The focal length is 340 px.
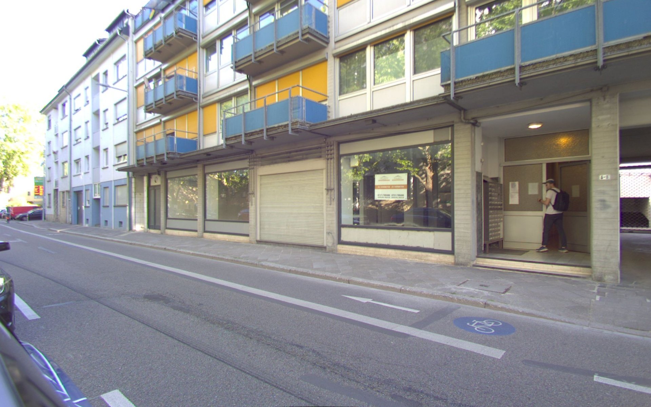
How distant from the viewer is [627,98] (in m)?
6.41

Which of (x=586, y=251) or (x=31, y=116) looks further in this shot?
(x=31, y=116)

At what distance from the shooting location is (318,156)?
36.0 feet

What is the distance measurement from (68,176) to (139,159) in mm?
21275

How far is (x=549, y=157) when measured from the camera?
884cm

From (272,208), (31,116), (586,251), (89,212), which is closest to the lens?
(586,251)

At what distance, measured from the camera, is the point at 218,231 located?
588 inches

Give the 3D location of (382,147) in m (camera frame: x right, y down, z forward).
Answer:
(1.73, -1.50, 9.42)

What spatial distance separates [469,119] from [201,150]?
1206cm

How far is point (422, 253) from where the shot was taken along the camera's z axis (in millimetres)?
8617

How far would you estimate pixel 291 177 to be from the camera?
39.0 ft

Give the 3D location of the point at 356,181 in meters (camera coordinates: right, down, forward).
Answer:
(1.27, -0.69, 11.77)

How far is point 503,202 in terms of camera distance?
9.43 meters

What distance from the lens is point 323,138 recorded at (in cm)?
1073

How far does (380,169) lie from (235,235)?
26.3 feet

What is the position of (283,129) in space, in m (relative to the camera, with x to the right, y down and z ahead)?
(-1.09, -2.11, 10.02)

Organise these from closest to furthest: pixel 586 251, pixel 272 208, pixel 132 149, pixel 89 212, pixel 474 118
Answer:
1. pixel 474 118
2. pixel 586 251
3. pixel 272 208
4. pixel 132 149
5. pixel 89 212

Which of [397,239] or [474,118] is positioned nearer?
[474,118]

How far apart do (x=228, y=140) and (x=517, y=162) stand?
9110 mm

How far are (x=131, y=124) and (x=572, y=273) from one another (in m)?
23.2

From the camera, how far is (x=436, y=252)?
27.6 feet

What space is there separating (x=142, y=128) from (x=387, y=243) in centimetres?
1734

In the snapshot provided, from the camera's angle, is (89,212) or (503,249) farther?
(89,212)
